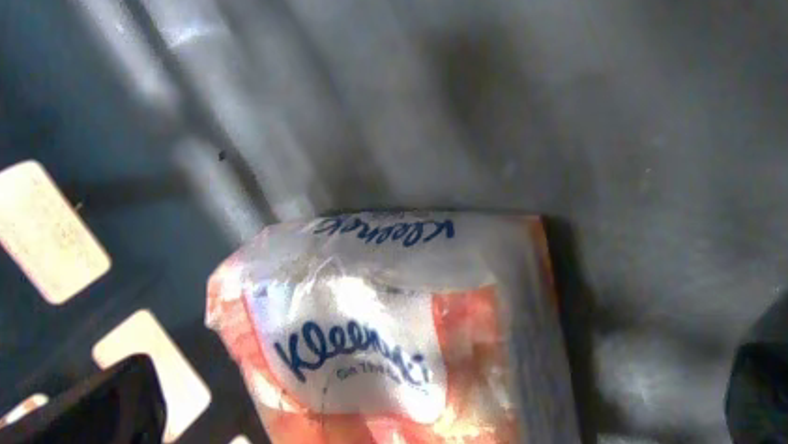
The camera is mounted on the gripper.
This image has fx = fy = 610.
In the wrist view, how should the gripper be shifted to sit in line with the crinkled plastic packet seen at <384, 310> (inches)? 0.3 in to the left and 0.7 in up
